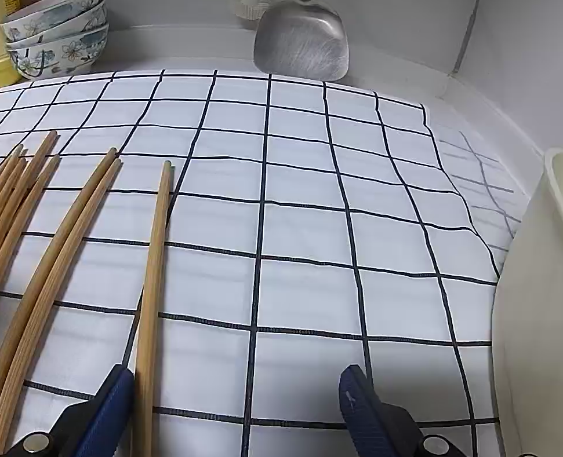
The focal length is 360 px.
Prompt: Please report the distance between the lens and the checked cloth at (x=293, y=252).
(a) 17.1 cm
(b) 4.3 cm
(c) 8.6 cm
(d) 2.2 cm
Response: a

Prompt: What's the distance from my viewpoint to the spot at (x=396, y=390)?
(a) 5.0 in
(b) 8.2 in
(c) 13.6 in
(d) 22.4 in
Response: a

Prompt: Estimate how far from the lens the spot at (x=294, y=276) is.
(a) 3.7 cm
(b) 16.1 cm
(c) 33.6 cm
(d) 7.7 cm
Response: b

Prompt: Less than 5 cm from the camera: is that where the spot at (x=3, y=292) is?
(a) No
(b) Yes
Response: a

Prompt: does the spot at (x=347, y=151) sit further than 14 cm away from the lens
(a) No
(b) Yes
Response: b

